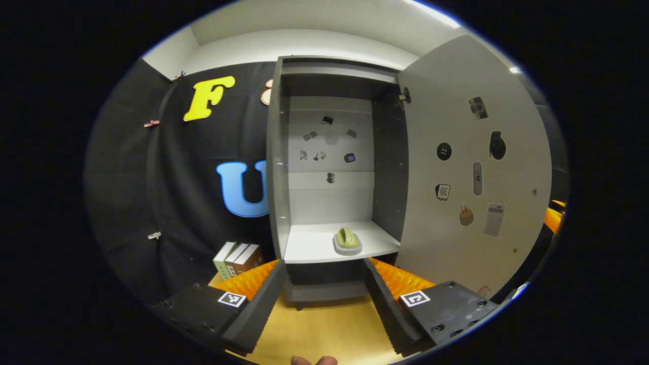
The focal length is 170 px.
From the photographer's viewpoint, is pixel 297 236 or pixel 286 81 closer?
pixel 286 81

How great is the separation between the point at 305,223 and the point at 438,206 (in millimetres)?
533

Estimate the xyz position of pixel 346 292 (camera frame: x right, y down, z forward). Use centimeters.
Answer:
(7.7, 41.4, 43.4)

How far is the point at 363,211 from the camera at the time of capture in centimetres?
71.1

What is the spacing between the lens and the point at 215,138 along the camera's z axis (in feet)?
2.150

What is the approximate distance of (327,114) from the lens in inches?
26.15

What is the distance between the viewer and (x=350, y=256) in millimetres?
408

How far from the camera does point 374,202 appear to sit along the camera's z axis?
68.4 centimetres

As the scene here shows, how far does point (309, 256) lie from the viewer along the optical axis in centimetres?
40.8

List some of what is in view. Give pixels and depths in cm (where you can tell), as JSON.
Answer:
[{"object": "wooden desk", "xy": [329, 329]}, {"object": "white shelf", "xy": [309, 248], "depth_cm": 45.8}]

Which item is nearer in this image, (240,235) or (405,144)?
(405,144)

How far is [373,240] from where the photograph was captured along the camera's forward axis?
1.644 feet

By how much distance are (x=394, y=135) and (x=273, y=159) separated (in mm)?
402

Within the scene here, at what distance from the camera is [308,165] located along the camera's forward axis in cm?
66.9

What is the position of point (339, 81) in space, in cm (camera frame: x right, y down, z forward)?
(5.4, -38.8, 43.4)

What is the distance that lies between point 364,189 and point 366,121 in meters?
0.359

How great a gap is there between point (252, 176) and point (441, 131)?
0.772 meters

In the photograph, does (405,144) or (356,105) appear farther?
(356,105)
